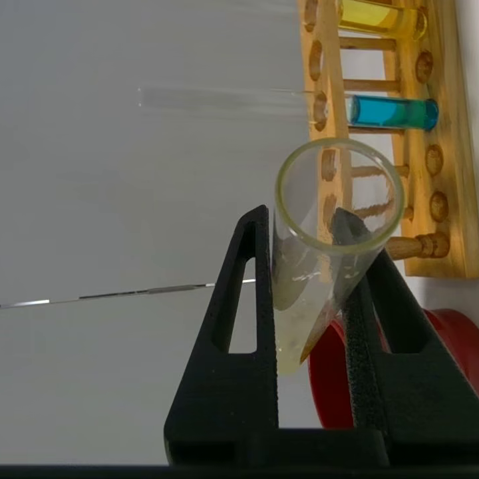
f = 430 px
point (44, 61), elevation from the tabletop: 28cm
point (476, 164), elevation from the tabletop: 0cm
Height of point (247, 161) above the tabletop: 9cm
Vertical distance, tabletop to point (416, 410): 15cm
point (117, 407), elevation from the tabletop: 23cm
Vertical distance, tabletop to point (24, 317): 31cm
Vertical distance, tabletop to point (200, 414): 18cm
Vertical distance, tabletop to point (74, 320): 27cm
